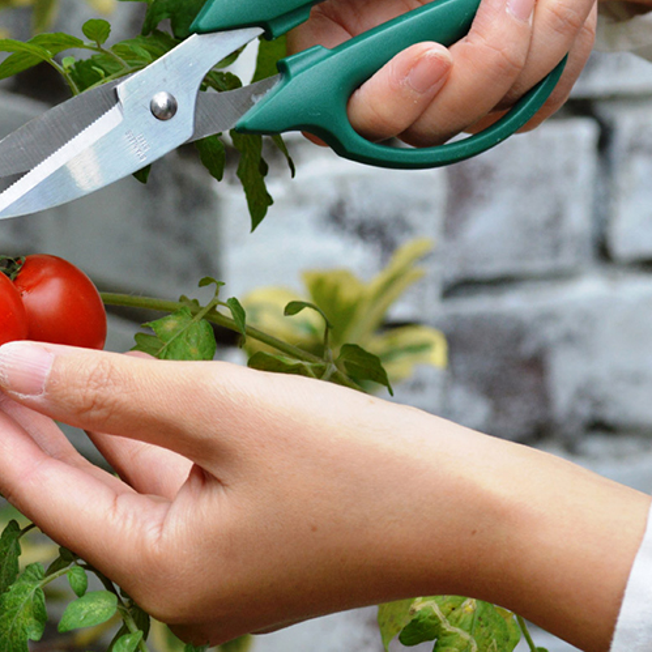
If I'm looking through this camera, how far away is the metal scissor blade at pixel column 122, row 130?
Its depth is about 38.9 centimetres.
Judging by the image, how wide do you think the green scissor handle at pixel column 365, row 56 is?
Around 3.5 centimetres across.
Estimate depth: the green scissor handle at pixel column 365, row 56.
Somewhere near 41.4 centimetres.
